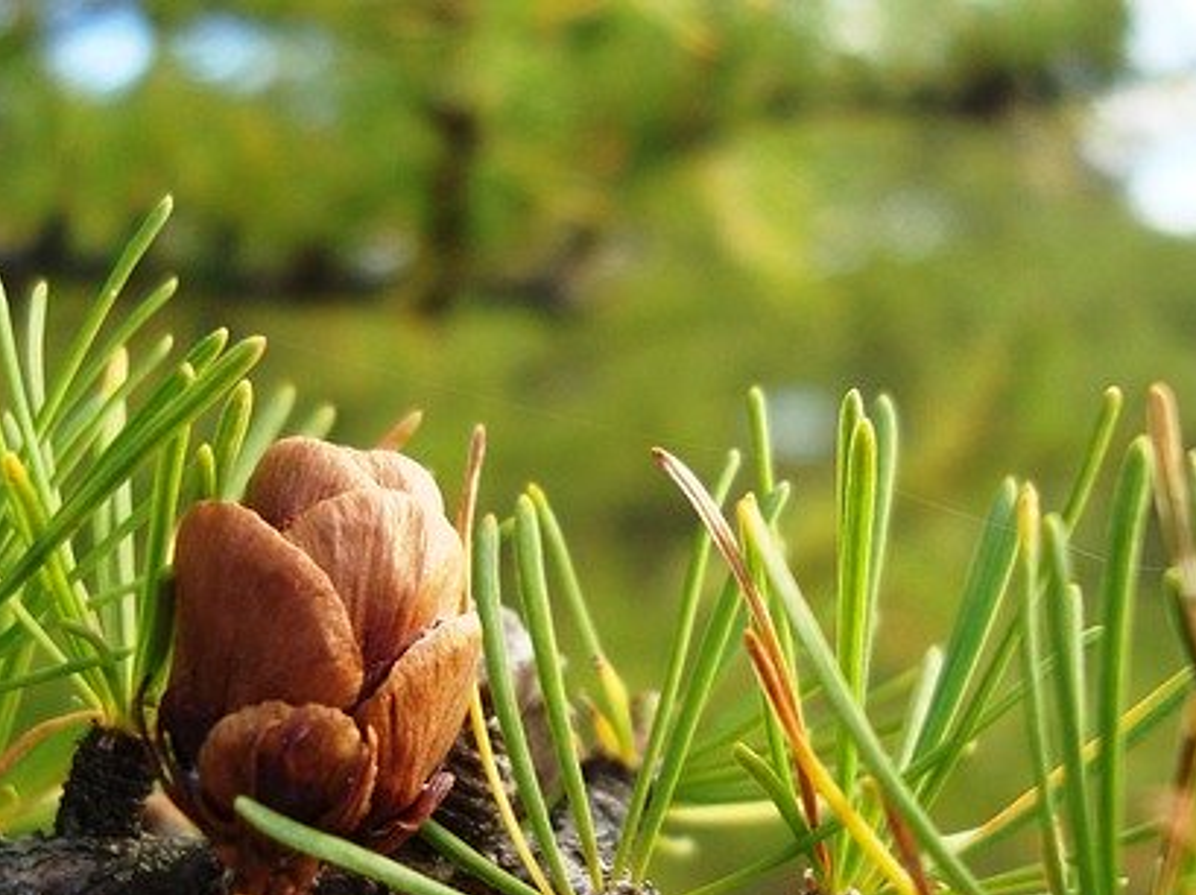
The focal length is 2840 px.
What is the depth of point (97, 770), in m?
0.127
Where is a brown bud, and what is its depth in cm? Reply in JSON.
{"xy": [320, 644], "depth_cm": 11.3}
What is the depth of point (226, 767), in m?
0.112
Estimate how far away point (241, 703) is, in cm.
11.5
